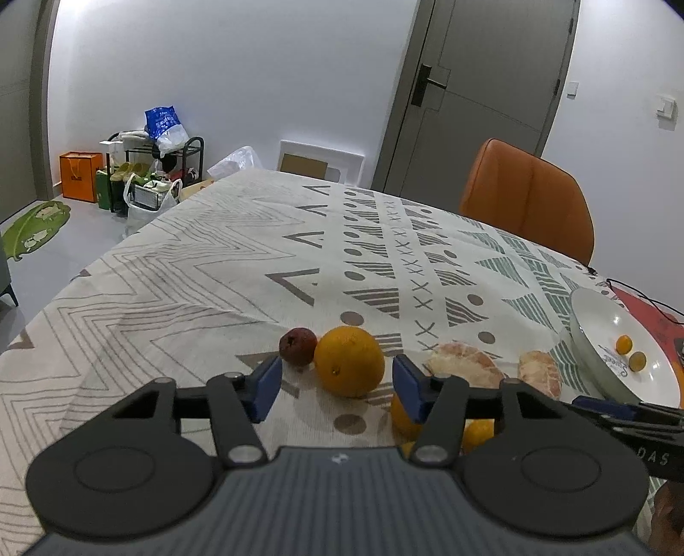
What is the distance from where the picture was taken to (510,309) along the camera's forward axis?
0.300m

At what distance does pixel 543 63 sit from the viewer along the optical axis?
1145mm

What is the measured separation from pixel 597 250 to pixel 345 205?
46.57 inches

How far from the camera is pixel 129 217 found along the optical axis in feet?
4.716

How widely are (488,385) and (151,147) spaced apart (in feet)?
6.419

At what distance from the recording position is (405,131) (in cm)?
150.1

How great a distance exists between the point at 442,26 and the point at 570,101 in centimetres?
78.2

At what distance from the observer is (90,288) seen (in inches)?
7.86

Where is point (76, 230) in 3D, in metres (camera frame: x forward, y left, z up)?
(1.424, 1.601, 0.335)

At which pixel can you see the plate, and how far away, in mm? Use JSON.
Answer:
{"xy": [599, 317], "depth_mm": 313}

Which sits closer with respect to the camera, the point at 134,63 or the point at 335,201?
the point at 335,201

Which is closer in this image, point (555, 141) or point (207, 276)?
point (207, 276)

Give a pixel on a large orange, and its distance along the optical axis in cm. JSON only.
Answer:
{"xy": [349, 362], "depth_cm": 17.3}

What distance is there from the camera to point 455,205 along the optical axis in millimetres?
1685

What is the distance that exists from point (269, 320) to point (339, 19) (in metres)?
1.671

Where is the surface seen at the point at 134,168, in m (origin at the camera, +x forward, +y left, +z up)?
(1.559, 1.253, 0.719)

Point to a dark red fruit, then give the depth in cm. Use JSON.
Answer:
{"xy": [298, 345], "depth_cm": 19.4}

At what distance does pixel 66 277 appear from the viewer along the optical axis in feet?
3.703

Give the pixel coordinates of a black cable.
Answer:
(641,295)

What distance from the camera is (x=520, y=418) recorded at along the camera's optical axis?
0.067 meters

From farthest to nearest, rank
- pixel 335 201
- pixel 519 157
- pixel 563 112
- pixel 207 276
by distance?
pixel 563 112 > pixel 519 157 > pixel 335 201 > pixel 207 276
